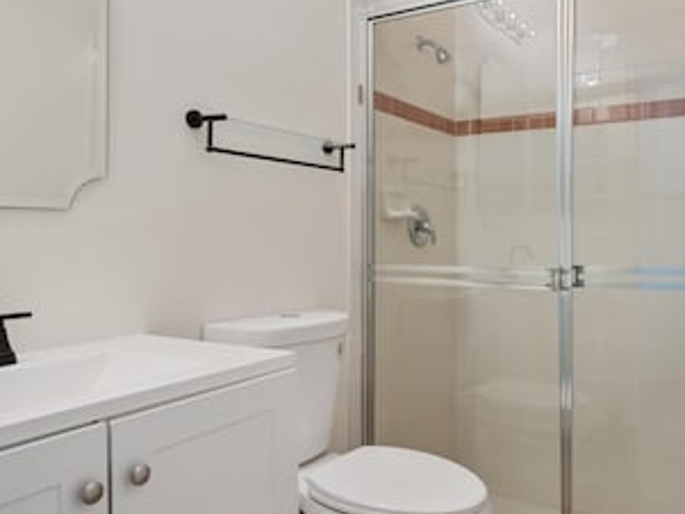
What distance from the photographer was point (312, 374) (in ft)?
5.51

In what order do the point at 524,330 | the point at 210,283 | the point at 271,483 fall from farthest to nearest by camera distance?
the point at 524,330, the point at 210,283, the point at 271,483

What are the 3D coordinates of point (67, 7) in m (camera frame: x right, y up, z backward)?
(-0.55, 0.52, -1.36)

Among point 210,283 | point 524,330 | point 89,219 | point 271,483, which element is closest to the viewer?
point 271,483

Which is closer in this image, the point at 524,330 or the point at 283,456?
the point at 283,456

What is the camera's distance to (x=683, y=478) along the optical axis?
187 cm

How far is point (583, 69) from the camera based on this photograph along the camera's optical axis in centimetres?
185

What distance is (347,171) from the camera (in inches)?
83.1

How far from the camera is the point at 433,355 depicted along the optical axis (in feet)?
7.36

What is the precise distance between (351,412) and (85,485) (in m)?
1.35

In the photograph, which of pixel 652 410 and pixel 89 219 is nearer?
pixel 89 219

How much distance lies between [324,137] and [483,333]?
911mm

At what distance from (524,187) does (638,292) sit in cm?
53

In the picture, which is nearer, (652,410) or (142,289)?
(142,289)

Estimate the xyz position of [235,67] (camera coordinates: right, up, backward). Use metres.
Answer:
(-0.27, 0.53, -1.73)

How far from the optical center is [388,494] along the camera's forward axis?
4.76ft

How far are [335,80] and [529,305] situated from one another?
103 centimetres

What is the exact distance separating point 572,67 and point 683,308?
881 mm

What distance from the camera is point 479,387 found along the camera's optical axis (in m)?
2.21

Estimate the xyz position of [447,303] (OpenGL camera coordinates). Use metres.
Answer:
(0.42, -0.18, -2.19)

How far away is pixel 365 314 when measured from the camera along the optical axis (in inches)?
86.6

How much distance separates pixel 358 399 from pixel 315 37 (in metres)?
1.27

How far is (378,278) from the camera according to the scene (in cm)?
220
